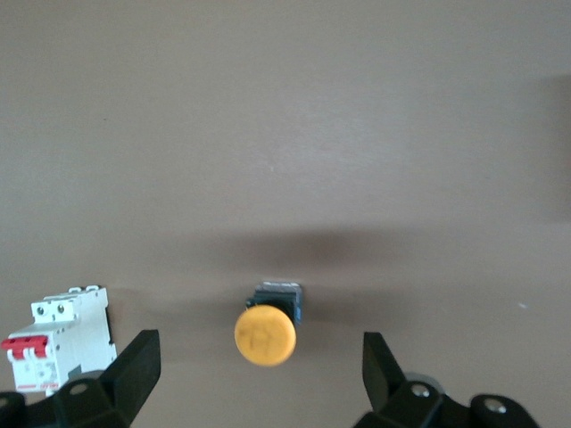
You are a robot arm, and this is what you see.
> Which is horizontally closer to the image's left edge, the red button at [38, 342] or the yellow button at [264, 332]?
The red button.
> To measure how far the red button at [38, 342] is from the gripper, holding the tape's zero end at the gripper, which way would the tape run as seen from the camera, left or right?
Left.
